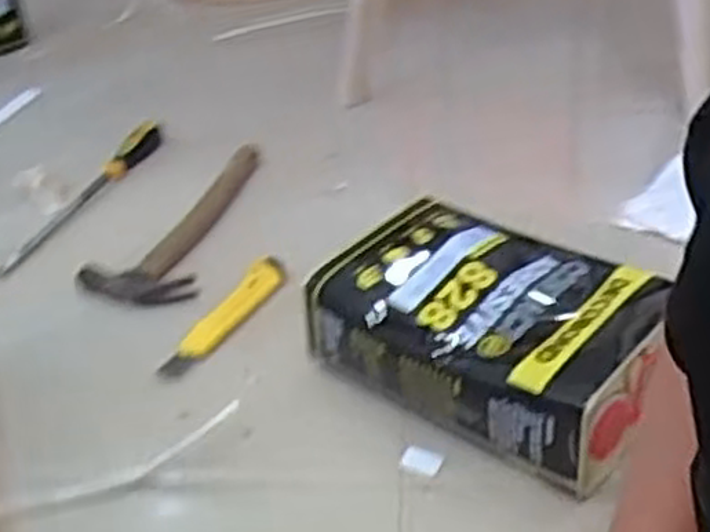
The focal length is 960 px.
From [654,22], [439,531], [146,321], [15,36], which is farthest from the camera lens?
[654,22]

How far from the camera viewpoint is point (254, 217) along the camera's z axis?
3.182 ft

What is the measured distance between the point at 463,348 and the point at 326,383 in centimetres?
13.5

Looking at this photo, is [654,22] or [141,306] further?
[654,22]

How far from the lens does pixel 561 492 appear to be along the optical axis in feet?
2.164

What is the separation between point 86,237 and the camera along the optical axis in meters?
1.017

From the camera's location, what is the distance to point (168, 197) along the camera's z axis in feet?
3.585

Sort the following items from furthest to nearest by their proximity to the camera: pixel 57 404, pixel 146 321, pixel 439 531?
pixel 146 321 → pixel 57 404 → pixel 439 531

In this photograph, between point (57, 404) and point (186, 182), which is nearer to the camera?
point (57, 404)

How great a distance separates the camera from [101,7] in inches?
67.08

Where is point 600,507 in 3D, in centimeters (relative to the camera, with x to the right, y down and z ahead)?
(16.2, 16.0, 64.8)

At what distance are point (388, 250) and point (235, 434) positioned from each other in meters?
0.184

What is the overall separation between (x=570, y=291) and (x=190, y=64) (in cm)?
84.4

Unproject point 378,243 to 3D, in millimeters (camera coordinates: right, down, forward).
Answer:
(18, -18, 757)

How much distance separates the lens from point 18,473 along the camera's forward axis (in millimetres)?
701

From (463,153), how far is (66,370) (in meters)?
0.791

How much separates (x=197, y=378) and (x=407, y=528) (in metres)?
0.222

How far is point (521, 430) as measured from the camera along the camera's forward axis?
0.640 meters

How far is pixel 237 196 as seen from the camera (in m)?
1.004

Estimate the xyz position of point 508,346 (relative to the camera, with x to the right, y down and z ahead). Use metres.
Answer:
(0.106, 0.056, 0.672)

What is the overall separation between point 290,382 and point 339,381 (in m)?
0.041

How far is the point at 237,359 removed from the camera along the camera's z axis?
2.592 feet

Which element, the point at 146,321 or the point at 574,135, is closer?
the point at 146,321
